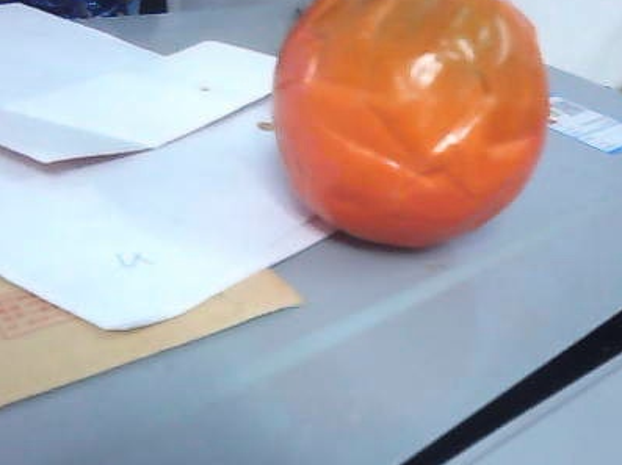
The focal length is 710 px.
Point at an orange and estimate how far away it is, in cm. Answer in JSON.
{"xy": [412, 99], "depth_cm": 16.5}
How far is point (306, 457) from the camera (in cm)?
13.9
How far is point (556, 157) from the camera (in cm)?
28.7
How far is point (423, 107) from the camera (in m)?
0.166
